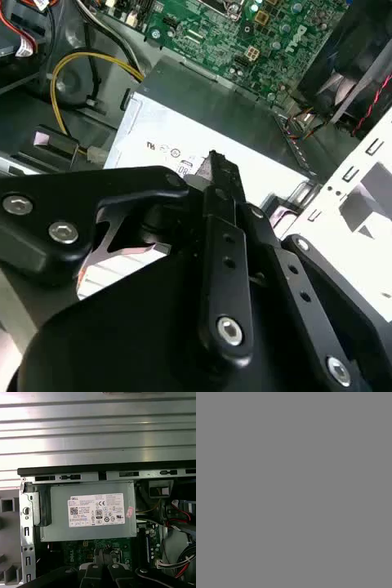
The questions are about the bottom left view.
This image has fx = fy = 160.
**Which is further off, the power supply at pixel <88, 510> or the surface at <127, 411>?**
the surface at <127, 411>

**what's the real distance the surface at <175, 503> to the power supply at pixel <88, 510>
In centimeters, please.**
18.7 centimeters

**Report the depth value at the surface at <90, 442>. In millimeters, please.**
388 millimeters

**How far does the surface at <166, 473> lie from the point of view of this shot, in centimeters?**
22.1 centimeters

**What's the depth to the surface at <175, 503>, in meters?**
0.315 meters

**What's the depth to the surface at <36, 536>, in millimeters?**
211 millimeters

